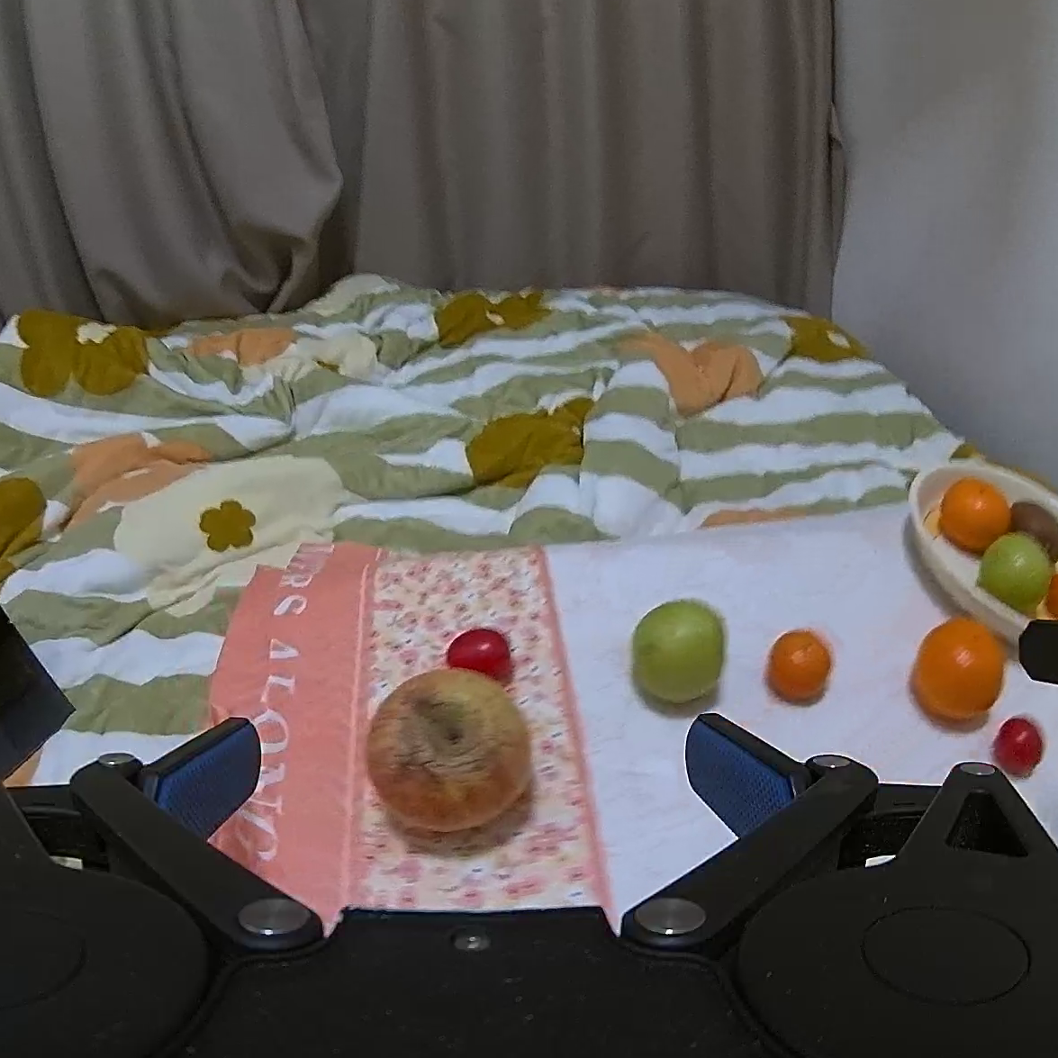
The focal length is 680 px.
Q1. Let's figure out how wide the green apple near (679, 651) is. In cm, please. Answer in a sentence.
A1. Edge to edge, the green apple near (679, 651) spans 4.8 cm.

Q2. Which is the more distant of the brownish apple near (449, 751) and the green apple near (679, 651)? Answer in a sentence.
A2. As for the brownish apple near (449, 751) and the green apple near (679, 651), the farther away is the green apple.

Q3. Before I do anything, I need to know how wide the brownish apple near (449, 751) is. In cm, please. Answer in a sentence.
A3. A gripper closing on the brownish apple near (449, 751) needs an opening of about 7.1 cm.

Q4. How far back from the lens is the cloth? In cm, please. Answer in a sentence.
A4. From the viewpoint of this photo, the cloth is 30.2 cm away.

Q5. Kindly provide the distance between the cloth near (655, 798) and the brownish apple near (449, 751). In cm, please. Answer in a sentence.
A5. From the cloth to the brownish apple near (449, 751) it is 10.9 cm.

